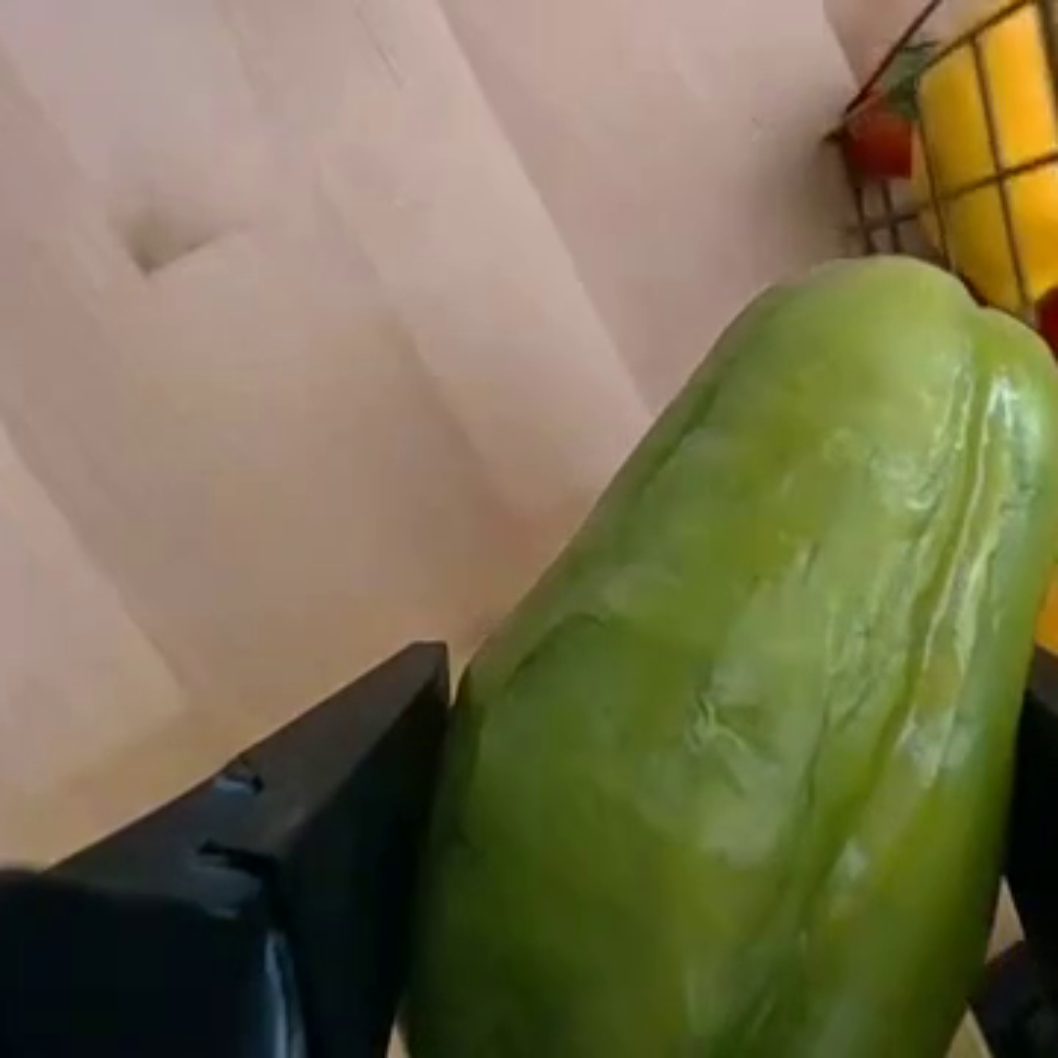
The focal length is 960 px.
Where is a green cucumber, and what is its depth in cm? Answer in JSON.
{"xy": [753, 662], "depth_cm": 8.0}
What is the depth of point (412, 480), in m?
0.26
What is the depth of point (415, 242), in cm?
25.0
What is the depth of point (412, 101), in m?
0.24
